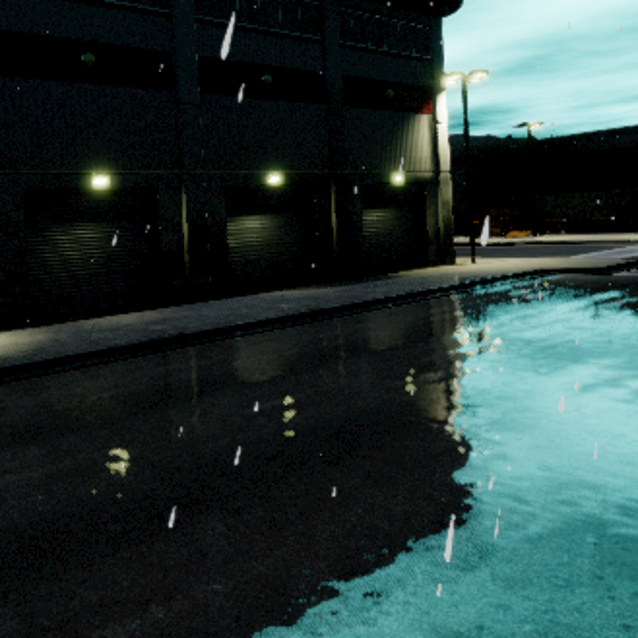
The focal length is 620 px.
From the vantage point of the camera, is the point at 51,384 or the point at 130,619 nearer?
the point at 130,619

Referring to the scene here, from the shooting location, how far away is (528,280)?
28.2 m

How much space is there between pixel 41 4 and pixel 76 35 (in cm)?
144

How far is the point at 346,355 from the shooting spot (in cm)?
1464

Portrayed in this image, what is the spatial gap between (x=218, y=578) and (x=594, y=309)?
55.4ft

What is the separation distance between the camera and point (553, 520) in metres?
7.03

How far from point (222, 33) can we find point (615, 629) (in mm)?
22791

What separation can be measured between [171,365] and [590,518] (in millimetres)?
9254

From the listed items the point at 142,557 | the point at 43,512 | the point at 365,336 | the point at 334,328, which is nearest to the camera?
the point at 142,557

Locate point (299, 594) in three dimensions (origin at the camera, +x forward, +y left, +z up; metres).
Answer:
(5.65, 0.23, -2.26)

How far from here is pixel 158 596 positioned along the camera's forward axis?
5535mm

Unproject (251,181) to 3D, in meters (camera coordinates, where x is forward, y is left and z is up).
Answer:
(24.50, 2.81, 5.67)

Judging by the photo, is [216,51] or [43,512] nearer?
[43,512]

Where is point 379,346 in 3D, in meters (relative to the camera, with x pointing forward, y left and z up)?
(15.60, -1.31, -0.52)

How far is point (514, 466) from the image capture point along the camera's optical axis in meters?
8.39

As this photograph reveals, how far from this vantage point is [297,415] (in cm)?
1038

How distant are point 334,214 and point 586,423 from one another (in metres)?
19.2

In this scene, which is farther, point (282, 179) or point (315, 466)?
point (282, 179)

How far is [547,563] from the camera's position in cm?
625

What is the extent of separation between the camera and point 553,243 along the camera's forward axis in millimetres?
51643

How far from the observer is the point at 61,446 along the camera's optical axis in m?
9.01

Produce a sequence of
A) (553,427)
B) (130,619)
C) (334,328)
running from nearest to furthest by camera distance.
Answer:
(130,619) → (553,427) → (334,328)

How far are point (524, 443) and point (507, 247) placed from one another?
146 feet
